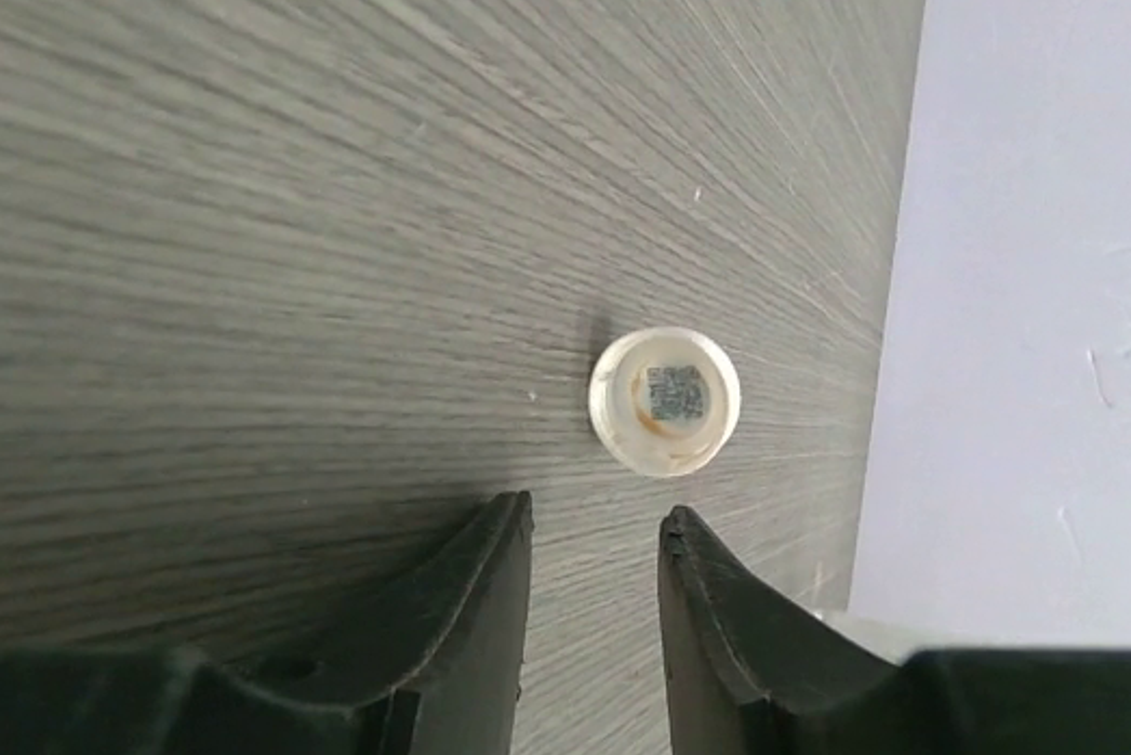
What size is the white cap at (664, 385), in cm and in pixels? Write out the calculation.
True size ~ 2.7 cm
Endpoints: (664, 327), (664, 477)
Size in the image = 477 - 327 = 150 px
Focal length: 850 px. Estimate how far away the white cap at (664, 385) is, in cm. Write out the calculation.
Distance from the camera = focal length * true size / size in the image = 850 * 2.7 / 150 = 15.3 cm
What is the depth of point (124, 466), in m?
0.085
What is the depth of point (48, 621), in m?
0.080
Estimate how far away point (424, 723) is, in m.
0.071
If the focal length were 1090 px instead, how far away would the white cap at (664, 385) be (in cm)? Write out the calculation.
Distance from the camera = focal length * true size / size in the image = 1090 * 2.7 / 150 = 19.6 cm
